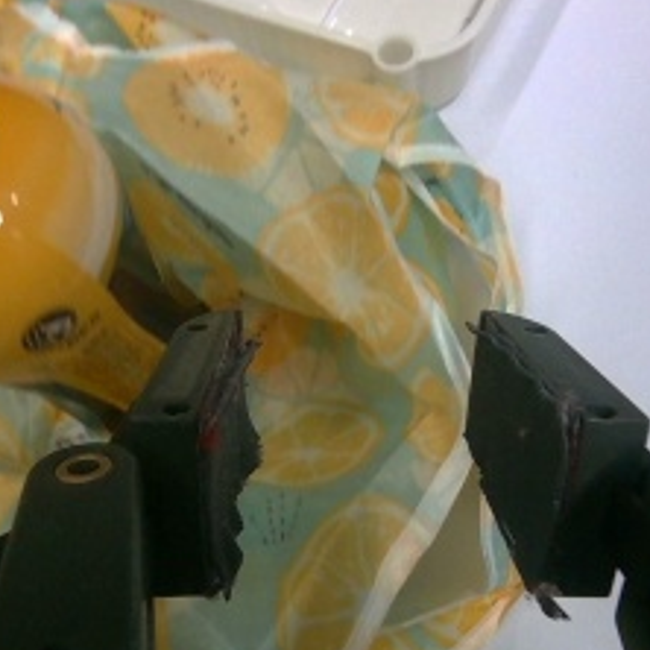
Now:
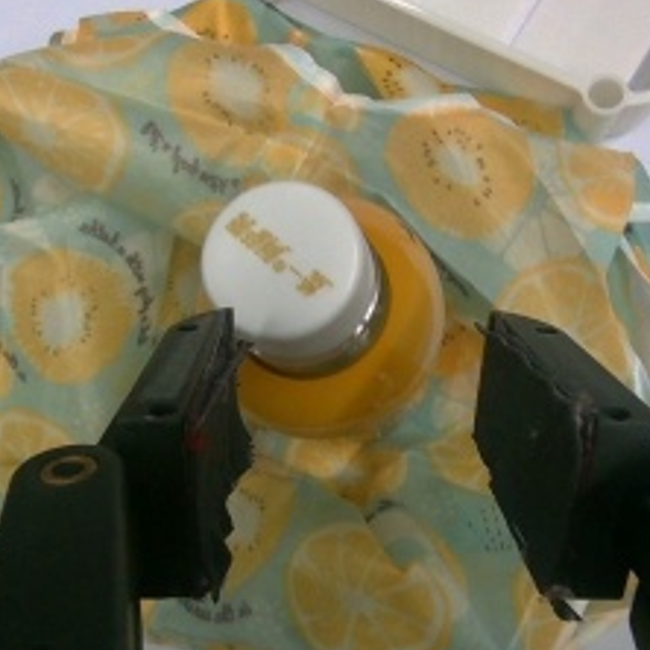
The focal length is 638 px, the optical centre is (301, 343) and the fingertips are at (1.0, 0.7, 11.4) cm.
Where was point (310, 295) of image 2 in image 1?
out of view
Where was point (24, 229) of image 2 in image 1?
out of view
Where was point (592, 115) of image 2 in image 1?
[386, 76]
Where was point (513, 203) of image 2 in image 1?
[272, 137]
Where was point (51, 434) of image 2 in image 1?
out of view
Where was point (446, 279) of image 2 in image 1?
[203, 227]
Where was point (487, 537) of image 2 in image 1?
[268, 528]
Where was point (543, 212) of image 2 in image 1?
[301, 141]
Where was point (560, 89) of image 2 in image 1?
[349, 53]
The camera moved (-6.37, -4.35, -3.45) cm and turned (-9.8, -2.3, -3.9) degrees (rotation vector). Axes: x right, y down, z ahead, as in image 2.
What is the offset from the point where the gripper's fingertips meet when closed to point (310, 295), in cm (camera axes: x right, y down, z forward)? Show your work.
Same point in image 1: out of view, so can't triangulate
Estimated depth ≈ 10.9 cm
Right of the camera = (x - centre x) * depth / focal length = (310 - 301) * 10.9 / 638 = 0.2 cm
Down from the camera = (y - centre y) * depth / focal length = (295 - 343) * 10.9 / 638 = -0.8 cm
From the fingertips = (right, down, depth) - fingertips = (0.2, -0.8, 10.9) - (1.0, 0.7, 11.4) = (-0.8, -1.5, -0.5) cm
Between the fingers? maybe
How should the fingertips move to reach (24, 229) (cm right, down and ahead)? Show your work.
Same point in image 1: out of view, so can't triangulate
Estimated depth ≈ 21.3 cm
Right of the camera = (x - centre x) * depth / focal length = (24 - 301) * 21.3 / 638 = -9.2 cm
Down from the camera = (y - centre y) * depth / focal length = (229 - 343) * 21.3 / 638 = -3.8 cm
From the fingertips = (right, down, depth) - fingertips = (-9.2, -3.8, 21.3) - (1.0, 0.7, 11.4) = (-10.2, -4.5, 9.9) cm
Between the fingers? no
